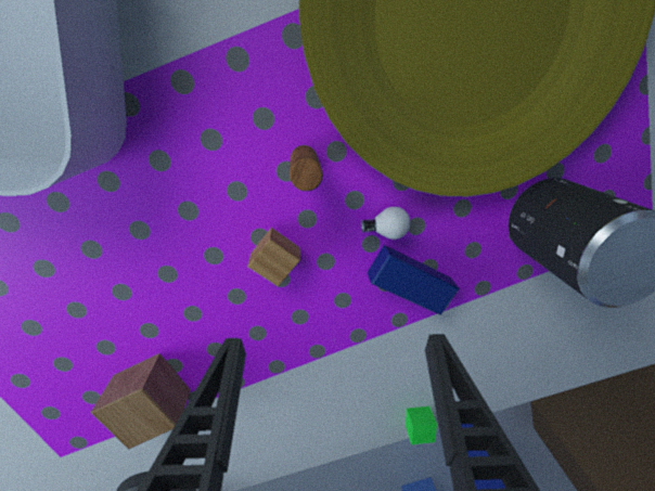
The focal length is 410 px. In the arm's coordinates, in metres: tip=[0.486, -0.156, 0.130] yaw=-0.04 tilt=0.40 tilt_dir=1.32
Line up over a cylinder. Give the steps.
Cylinder: pixel (305, 168)
Where the gripper would land: (310, 186)
Error right in the picture: about -0.005 m
Error up in the picture: about 0.028 m
Picture right, in the arm's axes = (cos(yaw), sin(yaw)) = (cos(-0.04), sin(-0.04)) = (0.999, -0.040)
Picture up, in the arm's axes = (-sin(yaw), cos(yaw)) = (0.040, 0.999)
Move = error right * picture right + error up * picture up = -0.005 * (0.999, -0.040) + 0.028 * (0.040, 0.999) = (-0.004, 0.028) m
Target = tip + move = (0.486, -0.156) + (-0.004, 0.028) = (0.482, -0.128) m
Distance to move = sqrt((-0.004)^2 + 0.028^2) = 0.028 m
Lined up already (within 0.02 m)? 0.028 >= 0.02, so no
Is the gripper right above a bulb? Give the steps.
Bulb: pixel (388, 223)
Where the gripper would land: (310, 186)
Error right in the picture: about 0.063 m
Error up in the picture: about -0.027 m
Picture right, in the arm's axes = (cos(yaw), sin(yaw)) = (cos(-0.04), sin(-0.04)) = (0.999, -0.040)
Picture up, in the arm's axes = (-sin(yaw), cos(yaw)) = (0.040, 0.999)
Move = error right * picture right + error up * picture up = 0.063 * (0.999, -0.040) + (-0.027) * (0.040, 0.999) = (0.062, -0.029) m
Target = tip + move = (0.486, -0.156) + (0.062, -0.029) = (0.548, -0.185) m
Distance to move = sqrt(0.062^2 + (-0.029)^2) = 0.068 m
Lined up (within 0.02 m)? 0.068 >= 0.02, so no
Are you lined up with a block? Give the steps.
Block: pixel (412, 280)
Where the gripper would land: (310, 186)
Error right in the picture: about 0.086 m
Error up in the picture: about -0.081 m
Picture right, in the arm's axes = (cos(yaw), sin(yaw)) = (cos(-0.04), sin(-0.04)) = (0.999, -0.040)
Picture up, in the arm's axes = (-sin(yaw), cos(yaw)) = (0.040, 0.999)
Move = error right * picture right + error up * picture up = 0.086 * (0.999, -0.040) + (-0.081) * (0.040, 0.999) = (0.083, -0.084) m
Target = tip + move = (0.486, -0.156) + (0.083, -0.084) = (0.569, -0.240) m
Distance to move = sqrt(0.083^2 + (-0.084)^2) = 0.118 m
Lined up (within 0.02 m)? 0.118 >= 0.02, so no
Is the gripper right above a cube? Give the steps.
Cube: pixel (274, 257)
Where the gripper would land: (310, 186)
Error right in the picture: about -0.032 m
Error up in the picture: about -0.050 m
Picture right, in the arm's axes = (cos(yaw), sin(yaw)) = (cos(-0.04), sin(-0.04)) = (0.999, -0.040)
Picture up, in the arm's axes = (-sin(yaw), cos(yaw)) = (0.040, 0.999)
Move = error right * picture right + error up * picture up = -0.032 * (0.999, -0.040) + (-0.050) * (0.040, 0.999) = (-0.034, -0.049) m
Target = tip + move = (0.486, -0.156) + (-0.034, -0.049) = (0.452, -0.205) m
Distance to move = sqrt((-0.034)^2 + (-0.049)^2) = 0.060 m
Lined up (within 0.02 m)? 0.060 >= 0.02, so no
